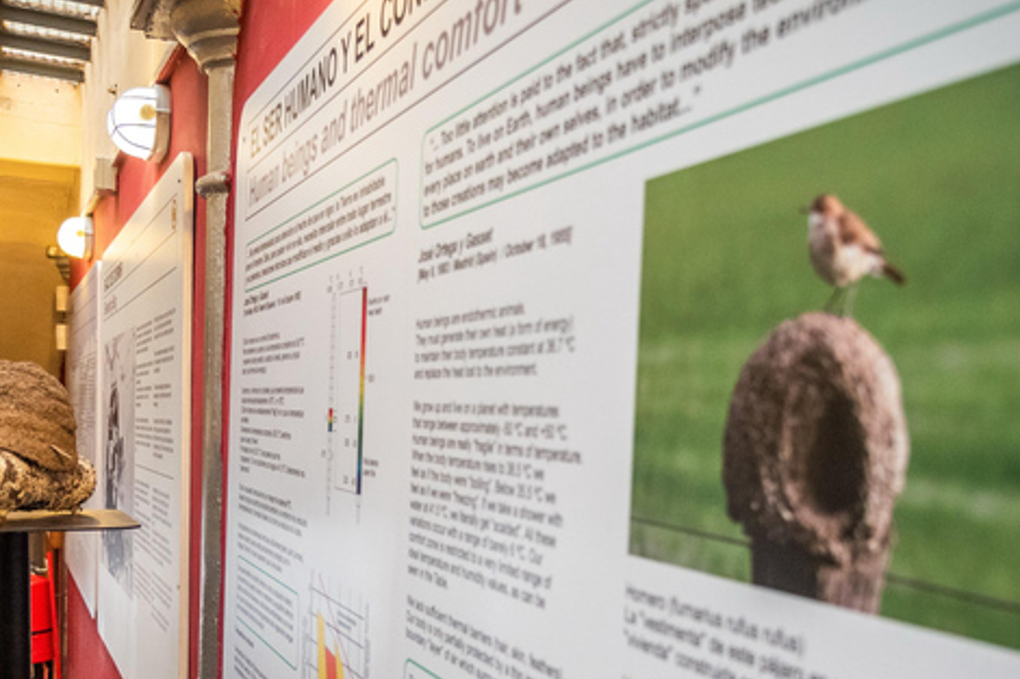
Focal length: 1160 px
I want to know how far the white information panel @ x=148, y=450 is from the camera. No need to be exact.
217 cm
Find the distance between the bird photograph @ x=953, y=332 and the camera. No need to be exact.
59 cm
camera to the spot at pixel x=940, y=235 distance pls
No need to be exact.
60 cm
